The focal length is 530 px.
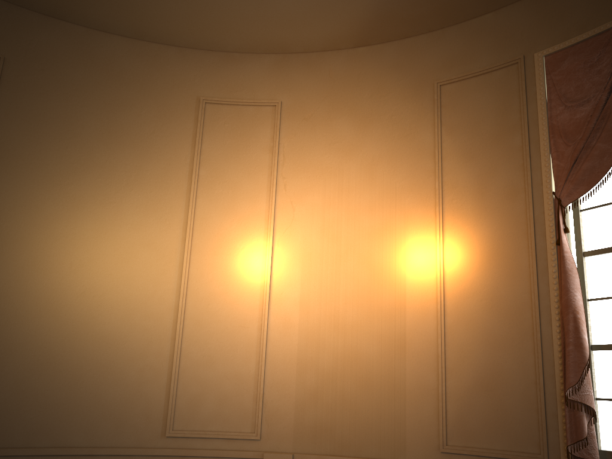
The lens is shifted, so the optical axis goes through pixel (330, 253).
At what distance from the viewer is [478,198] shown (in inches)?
152

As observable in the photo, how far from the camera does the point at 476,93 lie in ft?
13.4

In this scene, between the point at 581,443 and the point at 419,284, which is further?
the point at 419,284

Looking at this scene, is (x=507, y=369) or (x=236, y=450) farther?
(x=236, y=450)

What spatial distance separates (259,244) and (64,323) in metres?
1.57

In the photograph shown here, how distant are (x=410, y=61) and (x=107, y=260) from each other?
2.95 m

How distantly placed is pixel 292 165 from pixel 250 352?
1.59 m

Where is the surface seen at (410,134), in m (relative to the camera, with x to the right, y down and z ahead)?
(0.65, -0.96, 4.27)

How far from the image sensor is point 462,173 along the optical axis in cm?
398

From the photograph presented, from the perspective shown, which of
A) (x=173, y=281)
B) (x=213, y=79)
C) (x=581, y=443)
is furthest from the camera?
(x=213, y=79)

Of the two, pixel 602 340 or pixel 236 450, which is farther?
pixel 236 450

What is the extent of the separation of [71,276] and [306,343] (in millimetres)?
1873

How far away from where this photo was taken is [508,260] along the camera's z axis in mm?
3645

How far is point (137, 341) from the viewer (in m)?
4.09

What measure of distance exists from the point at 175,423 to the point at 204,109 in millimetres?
2609

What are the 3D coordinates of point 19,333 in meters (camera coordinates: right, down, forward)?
(-2.25, 0.58, 3.83)

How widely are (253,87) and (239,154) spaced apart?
2.12 ft

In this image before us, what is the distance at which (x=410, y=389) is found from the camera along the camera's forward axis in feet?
12.4

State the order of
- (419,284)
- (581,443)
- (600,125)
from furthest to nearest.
(419,284) > (600,125) > (581,443)

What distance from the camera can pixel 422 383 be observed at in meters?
3.76

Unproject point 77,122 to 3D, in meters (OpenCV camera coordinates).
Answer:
(-2.06, -1.07, 4.31)

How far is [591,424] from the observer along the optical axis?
314 centimetres

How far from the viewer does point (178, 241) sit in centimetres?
432
